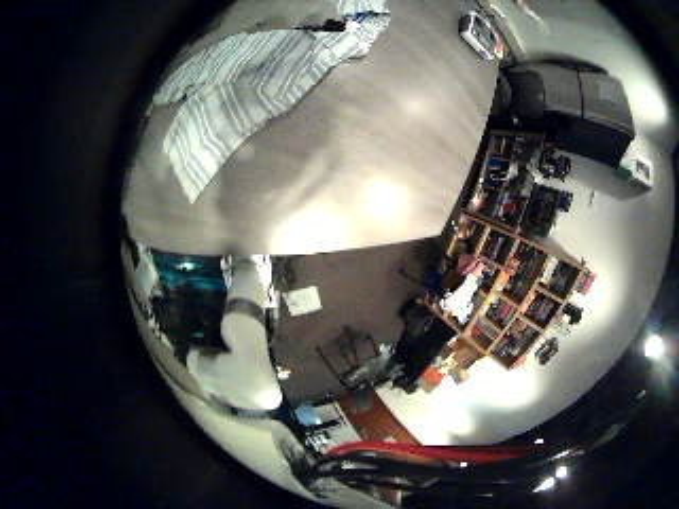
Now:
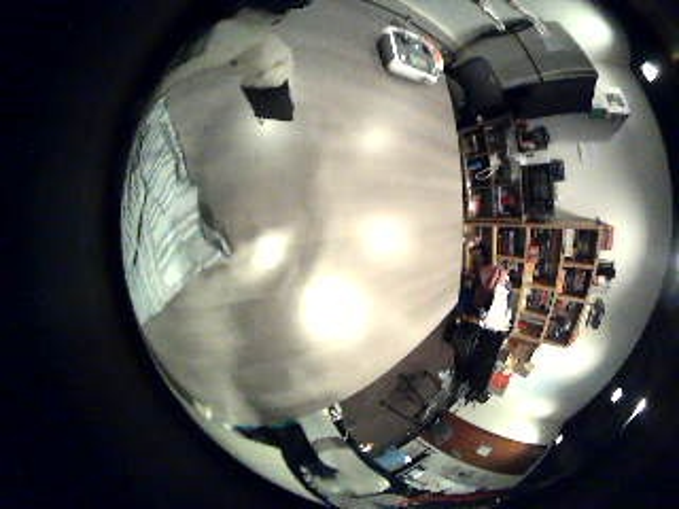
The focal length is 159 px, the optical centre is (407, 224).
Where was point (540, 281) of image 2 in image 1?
[508, 294]
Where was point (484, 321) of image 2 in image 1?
[446, 300]
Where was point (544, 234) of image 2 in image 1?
[529, 251]
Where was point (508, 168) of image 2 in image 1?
[521, 181]
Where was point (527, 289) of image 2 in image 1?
[494, 296]
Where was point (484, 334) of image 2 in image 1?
[438, 322]
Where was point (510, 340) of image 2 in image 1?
[458, 340]
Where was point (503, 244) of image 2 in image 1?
[489, 247]
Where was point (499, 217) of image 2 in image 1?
[496, 220]
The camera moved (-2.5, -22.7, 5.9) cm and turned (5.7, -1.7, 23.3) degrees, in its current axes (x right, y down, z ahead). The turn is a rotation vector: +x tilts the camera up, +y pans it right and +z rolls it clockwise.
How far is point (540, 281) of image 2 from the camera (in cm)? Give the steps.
Same point in image 1: (508, 294)
Lens distortion: too large to triangulate
Depth by eye ~ 142.1 cm
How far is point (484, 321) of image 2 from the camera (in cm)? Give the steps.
Same point in image 1: (446, 300)
Lens distortion: too large to triangulate
Depth by eye ~ 110.1 cm
